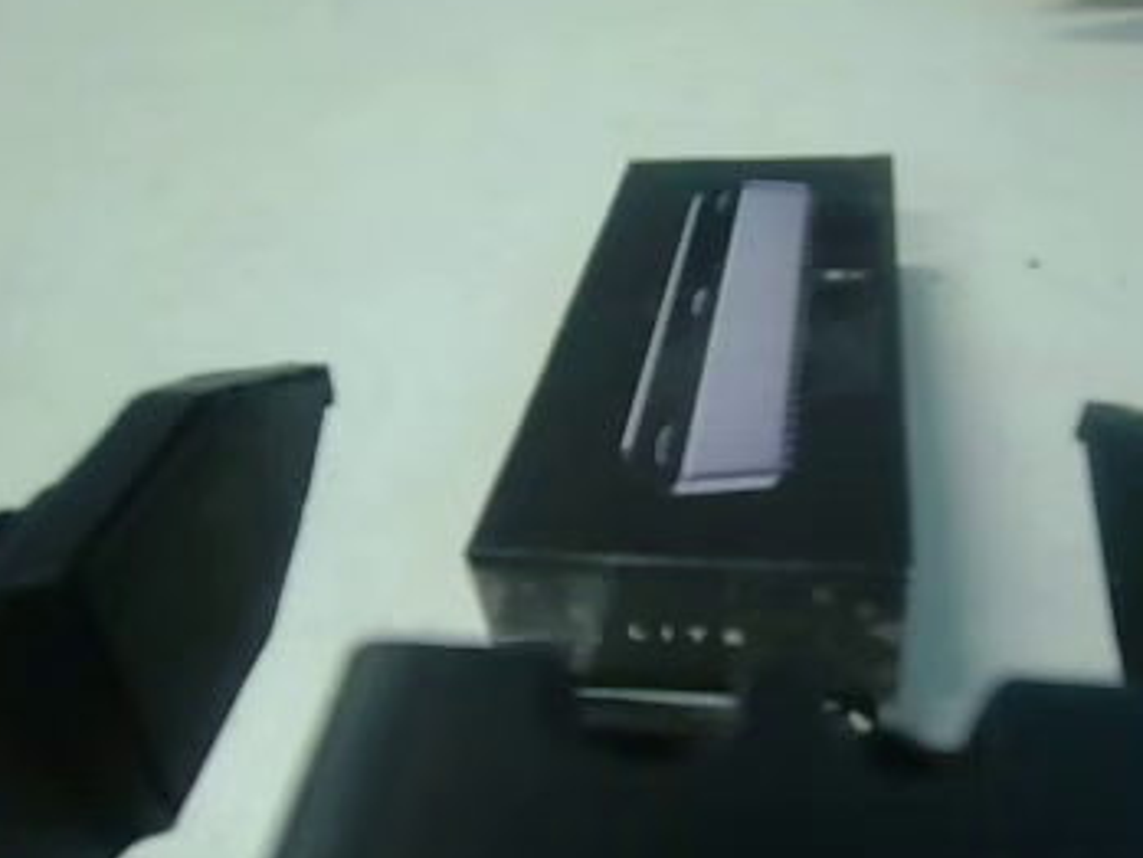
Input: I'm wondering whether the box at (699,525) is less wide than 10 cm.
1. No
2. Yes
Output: 2
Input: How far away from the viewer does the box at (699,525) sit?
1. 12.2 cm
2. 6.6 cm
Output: 1
